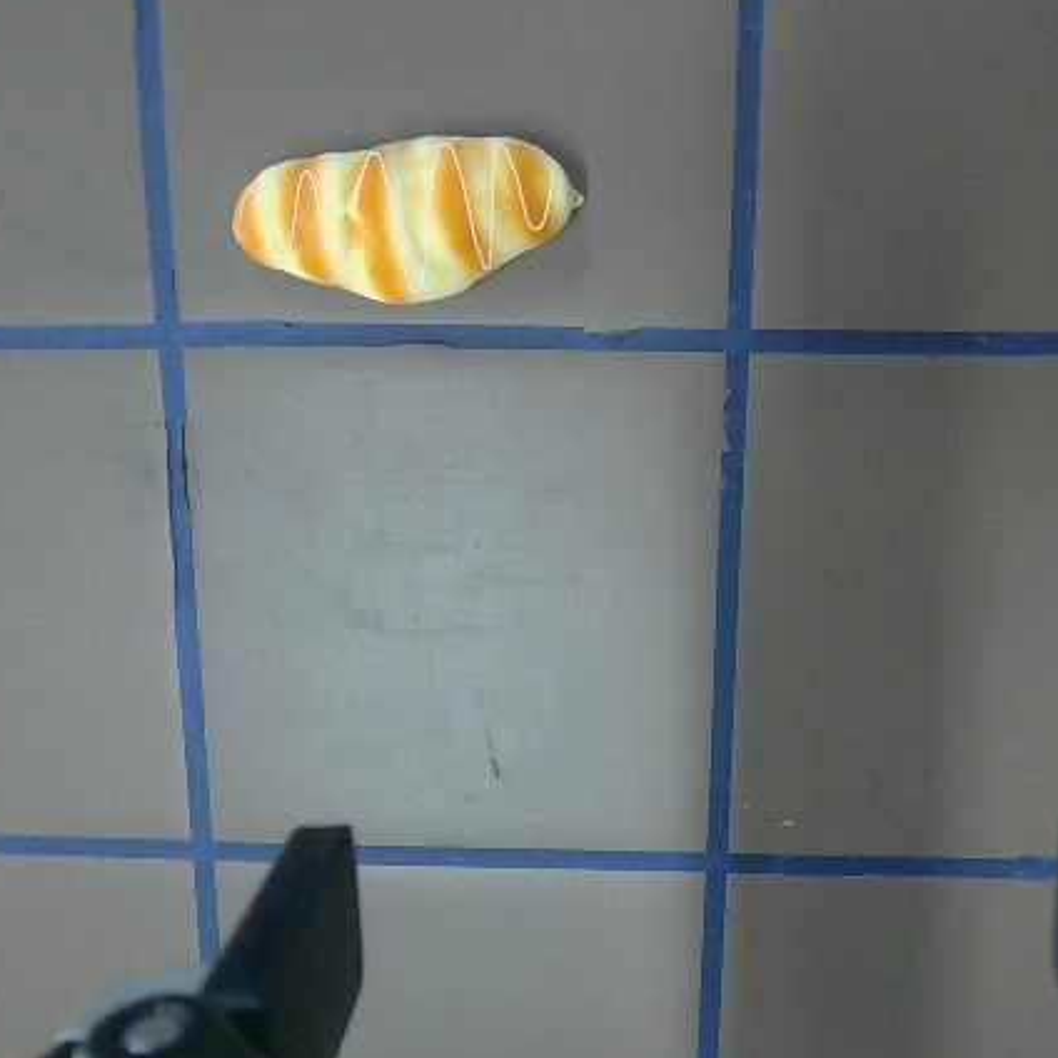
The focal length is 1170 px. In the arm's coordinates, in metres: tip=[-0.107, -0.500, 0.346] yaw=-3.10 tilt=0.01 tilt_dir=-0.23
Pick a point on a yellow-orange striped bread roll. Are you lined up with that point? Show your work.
Yellow-orange striped bread roll: pixel (407, 220)
Going straight down, the gripper lands at: (675, 489)
Error right in the image ≈ -0.102 m
Error up in the image ≈ 0.110 m
Image right, in the arm's axes = (cos(yaw), sin(yaw)) = (cos(-3.10), sin(-3.10)) = (-0.999, -0.042)
Image up, in the arm's axes = (-sin(yaw), cos(yaw)) = (0.042, -0.999)
Move = error right × image right + error up × image up = -0.102 × (-0.999, -0.042) + 0.110 × (0.042, -0.999) = (0.107, -0.106) m
New position = tip + move = (-0.107, -0.500) + (0.107, -0.106) = (0.000, -0.606) m
Distance to move = √(0.107² + (-0.106)²) = 0.151 m
Lined up (within 0.02 m)? 0.151 ≥ 0.02, so no
